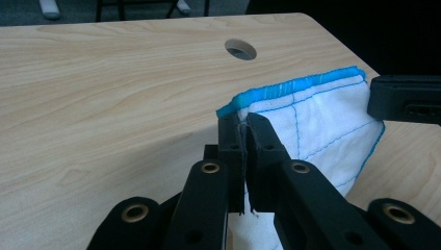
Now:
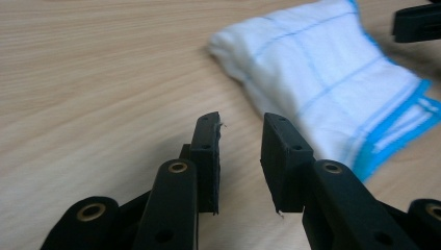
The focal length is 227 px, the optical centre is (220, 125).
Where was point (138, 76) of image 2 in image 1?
out of view
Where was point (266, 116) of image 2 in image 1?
on the gripper
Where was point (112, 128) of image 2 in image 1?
out of view
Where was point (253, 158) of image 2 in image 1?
out of view
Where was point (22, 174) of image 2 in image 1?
out of view
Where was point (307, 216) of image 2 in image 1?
on the gripper
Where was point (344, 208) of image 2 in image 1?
on the gripper
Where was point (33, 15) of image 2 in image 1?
out of view
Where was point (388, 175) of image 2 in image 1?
out of view
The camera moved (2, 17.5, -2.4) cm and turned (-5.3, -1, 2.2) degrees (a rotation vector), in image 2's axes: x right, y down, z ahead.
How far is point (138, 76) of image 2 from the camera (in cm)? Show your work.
Same point in image 1: out of view, so can't triangulate
Estimated depth: about 14.5 cm
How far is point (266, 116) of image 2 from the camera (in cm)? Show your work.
Same point in image 1: it moves with the camera, so can't triangulate
Estimated depth: about 9.9 cm
